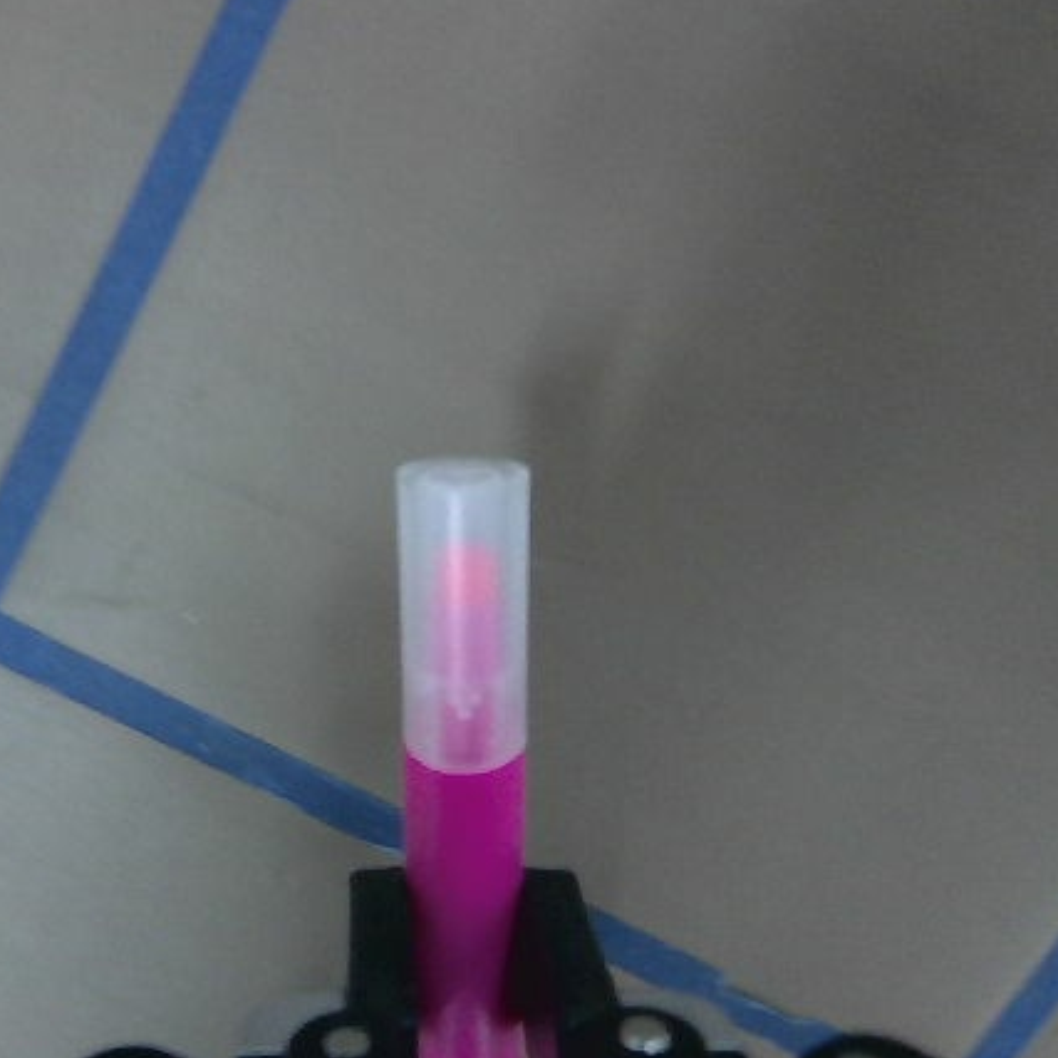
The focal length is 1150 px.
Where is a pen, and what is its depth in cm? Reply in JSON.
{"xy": [462, 506], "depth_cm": 13.9}
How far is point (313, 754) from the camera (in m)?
0.236
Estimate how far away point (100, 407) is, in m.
0.221
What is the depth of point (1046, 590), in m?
0.226
